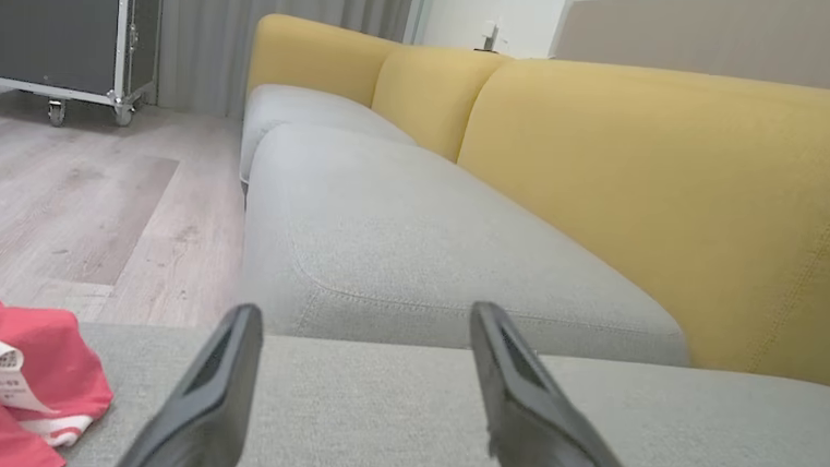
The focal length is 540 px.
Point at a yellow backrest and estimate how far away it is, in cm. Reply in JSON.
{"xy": [781, 203], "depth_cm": 66.9}
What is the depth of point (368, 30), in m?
3.353
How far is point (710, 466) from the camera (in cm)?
32.8
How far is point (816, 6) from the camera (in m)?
0.953
